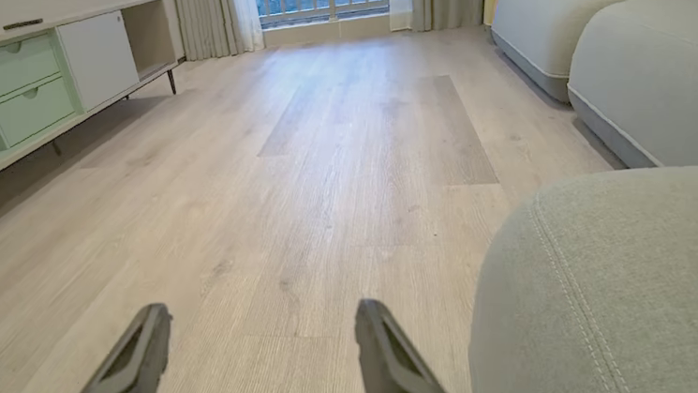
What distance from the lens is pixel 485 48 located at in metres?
2.706

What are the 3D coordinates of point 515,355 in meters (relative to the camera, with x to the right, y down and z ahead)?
(0.120, 0.117, 0.358)

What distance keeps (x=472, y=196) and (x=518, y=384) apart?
90.4 cm

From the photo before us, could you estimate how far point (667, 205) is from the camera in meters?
0.407

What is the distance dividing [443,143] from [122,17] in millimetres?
1473

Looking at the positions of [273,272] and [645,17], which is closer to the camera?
[273,272]

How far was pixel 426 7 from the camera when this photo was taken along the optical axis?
340.6cm

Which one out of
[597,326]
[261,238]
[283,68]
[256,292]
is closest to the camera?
[597,326]

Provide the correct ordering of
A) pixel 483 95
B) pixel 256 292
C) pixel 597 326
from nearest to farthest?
pixel 597 326 → pixel 256 292 → pixel 483 95

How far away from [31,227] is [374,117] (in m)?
1.252

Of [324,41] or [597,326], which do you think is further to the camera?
[324,41]

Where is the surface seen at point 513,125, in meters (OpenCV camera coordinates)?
(0.513, -0.220, 1.633)

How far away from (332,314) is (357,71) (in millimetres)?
1908

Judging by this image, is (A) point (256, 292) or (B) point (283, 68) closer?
(A) point (256, 292)

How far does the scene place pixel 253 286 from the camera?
93.5 cm

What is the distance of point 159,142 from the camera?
5.970ft

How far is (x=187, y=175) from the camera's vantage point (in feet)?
4.870

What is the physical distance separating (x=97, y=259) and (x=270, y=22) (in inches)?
116.51

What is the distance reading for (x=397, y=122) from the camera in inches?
69.41

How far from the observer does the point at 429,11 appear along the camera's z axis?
3421mm

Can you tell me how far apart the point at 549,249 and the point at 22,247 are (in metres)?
1.275

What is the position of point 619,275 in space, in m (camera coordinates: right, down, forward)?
(0.177, 0.054, 0.341)

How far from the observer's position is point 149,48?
233.1cm
